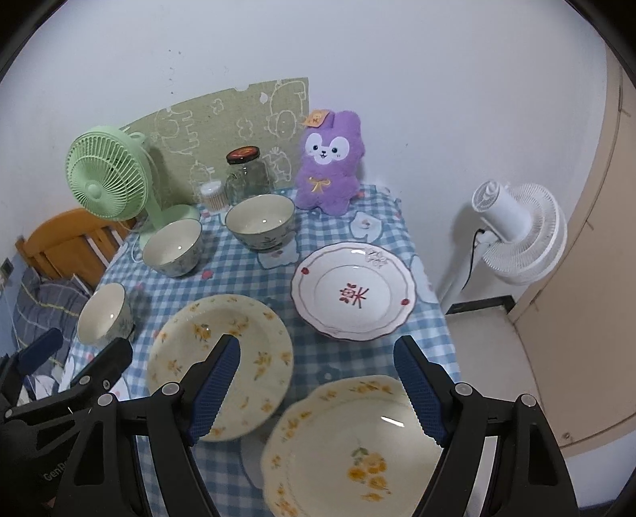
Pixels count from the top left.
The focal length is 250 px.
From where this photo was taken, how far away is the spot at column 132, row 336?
It's roughly 12.7 in from the lens.

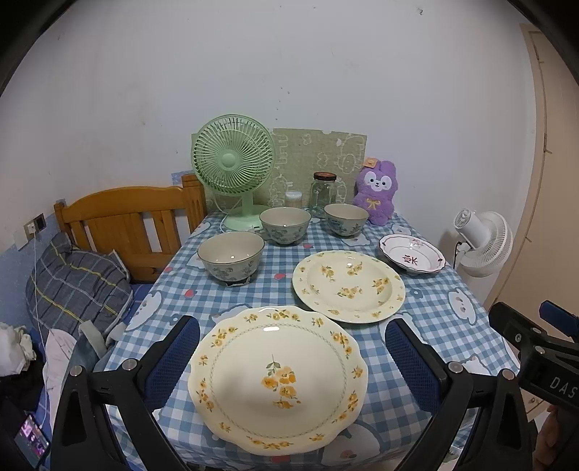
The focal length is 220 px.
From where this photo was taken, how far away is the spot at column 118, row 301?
It's roughly 26.2 in from the lens.

